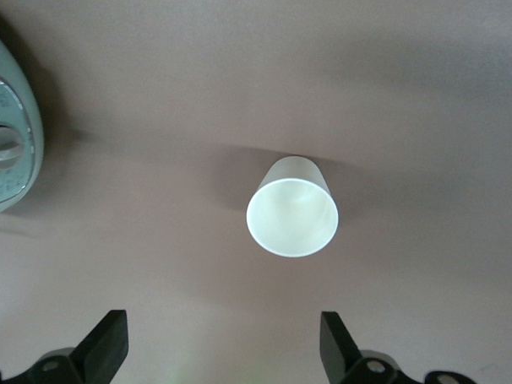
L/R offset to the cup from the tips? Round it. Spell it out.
four centimetres right
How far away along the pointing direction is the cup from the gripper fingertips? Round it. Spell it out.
fifteen centimetres
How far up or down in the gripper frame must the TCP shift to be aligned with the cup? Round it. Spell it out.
three centimetres up
